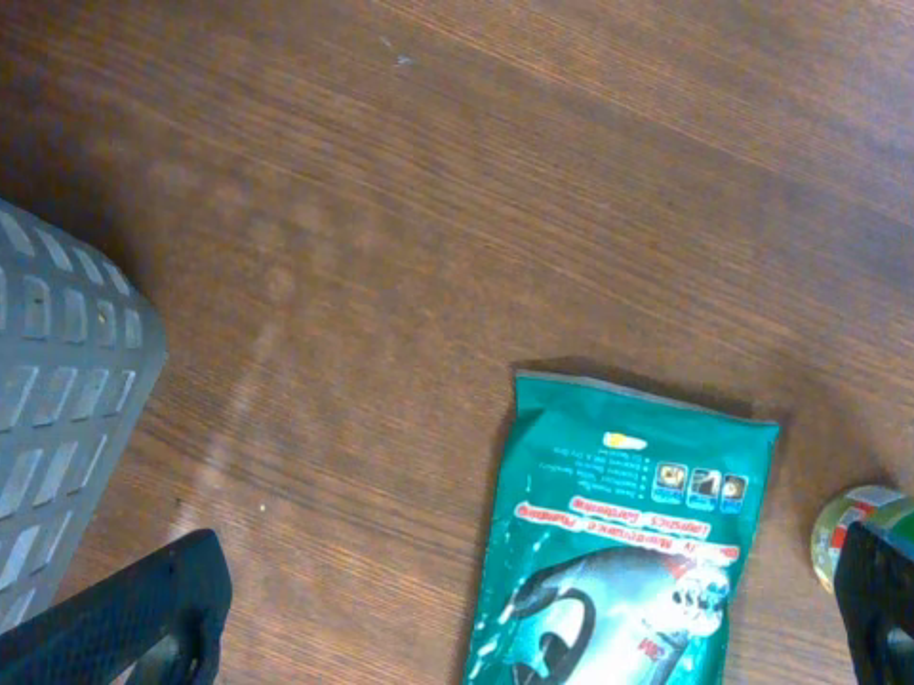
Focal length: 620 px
Seen from the camera, to align the gripper with the green packet at (635,469), should I move the gripper right or left? Right
To turn away from the green packet at (635,469), should the wrist camera pan left or right? Left
